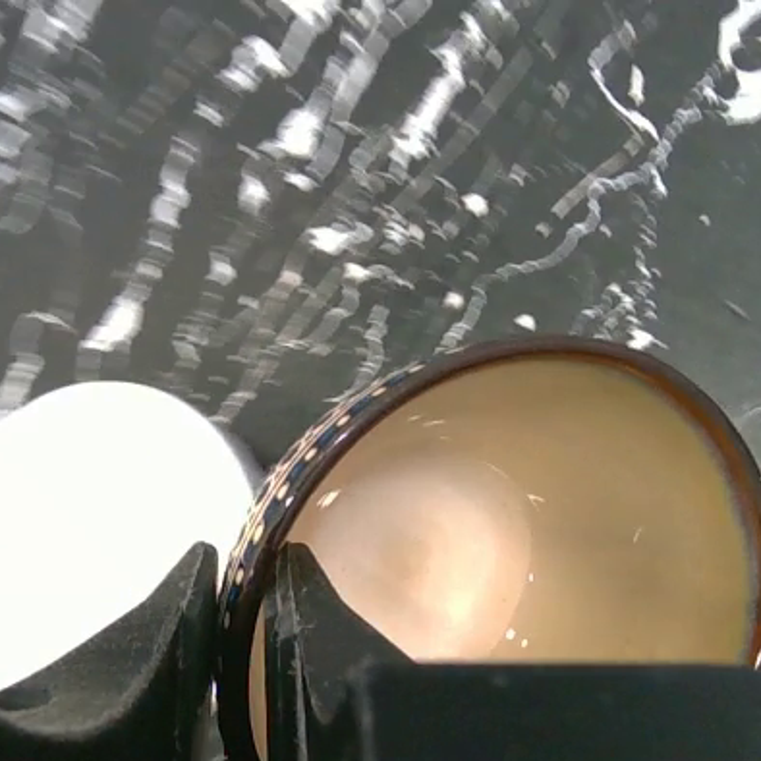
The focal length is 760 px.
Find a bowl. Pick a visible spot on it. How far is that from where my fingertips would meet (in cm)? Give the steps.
Where the fingertips would meet: pixel (245, 556), depth ≈ 14.9 cm
Bowl: pixel (541, 501), depth ≈ 16.7 cm
Ahead = object depth − fingertip depth = 16.7 − 14.9 = 1.8 cm
Right of the fingertips ≈ 6.4 cm
Down from the fingertips ≈ -1.0 cm
Total distance = √(ahead² + right² + down²) = √(1.8² + 6.4² + (-1.0)²) = 6.7 cm
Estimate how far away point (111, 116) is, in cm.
33.6
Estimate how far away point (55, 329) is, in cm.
33.4
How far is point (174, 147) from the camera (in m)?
0.322
